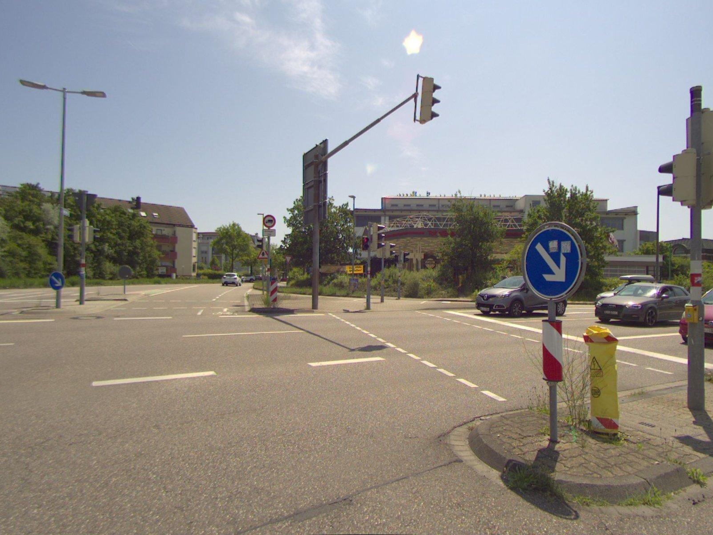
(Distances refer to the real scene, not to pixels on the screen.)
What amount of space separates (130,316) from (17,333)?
3.13 meters

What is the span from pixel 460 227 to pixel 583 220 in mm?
10800

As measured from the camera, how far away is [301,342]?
8884mm

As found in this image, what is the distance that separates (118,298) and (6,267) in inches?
1273

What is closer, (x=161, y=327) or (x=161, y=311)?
(x=161, y=327)

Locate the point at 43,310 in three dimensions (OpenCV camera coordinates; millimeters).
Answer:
(-9216, 1205, 13121)

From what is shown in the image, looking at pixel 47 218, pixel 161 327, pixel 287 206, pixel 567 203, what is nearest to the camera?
pixel 161 327

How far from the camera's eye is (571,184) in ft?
118

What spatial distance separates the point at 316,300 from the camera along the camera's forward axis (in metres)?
19.6

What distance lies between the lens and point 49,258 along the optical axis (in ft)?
155

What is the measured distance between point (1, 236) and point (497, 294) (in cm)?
4362

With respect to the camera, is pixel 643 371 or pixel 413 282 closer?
pixel 643 371

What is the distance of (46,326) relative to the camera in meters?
9.95

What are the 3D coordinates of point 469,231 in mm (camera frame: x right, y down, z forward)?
(9352, -2871, 36231)

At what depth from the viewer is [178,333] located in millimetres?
9576

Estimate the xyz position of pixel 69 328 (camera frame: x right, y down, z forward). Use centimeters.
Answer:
(-634, 129, 984)

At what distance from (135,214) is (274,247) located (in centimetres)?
3253

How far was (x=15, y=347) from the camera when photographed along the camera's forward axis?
7635 mm

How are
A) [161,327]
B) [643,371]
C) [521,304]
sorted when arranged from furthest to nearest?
1. [521,304]
2. [161,327]
3. [643,371]

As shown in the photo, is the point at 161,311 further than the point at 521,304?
No

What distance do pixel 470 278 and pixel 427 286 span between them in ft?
12.9

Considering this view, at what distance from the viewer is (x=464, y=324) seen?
1270 centimetres

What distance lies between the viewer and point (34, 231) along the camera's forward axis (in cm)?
4911
